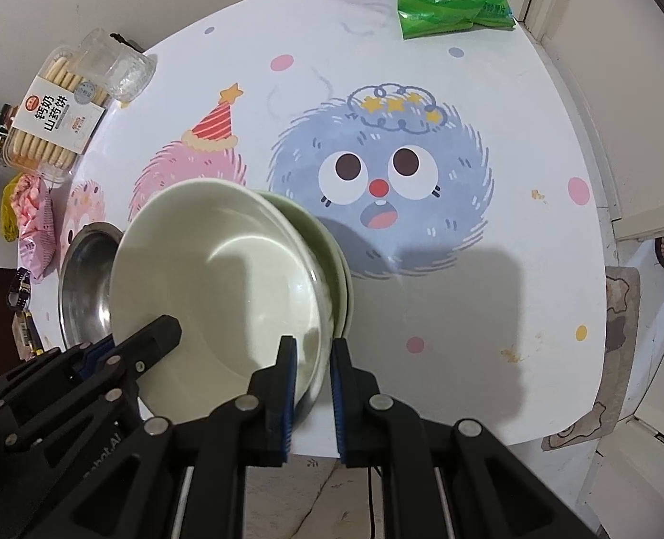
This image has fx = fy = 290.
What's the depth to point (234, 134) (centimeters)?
~24.9 centimeters
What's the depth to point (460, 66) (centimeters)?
~20.3 centimeters
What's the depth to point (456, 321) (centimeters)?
~20.1 centimeters
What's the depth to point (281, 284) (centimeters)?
~14.9 centimeters
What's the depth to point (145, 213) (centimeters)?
~11.5 centimeters
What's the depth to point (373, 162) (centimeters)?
~21.9 centimeters
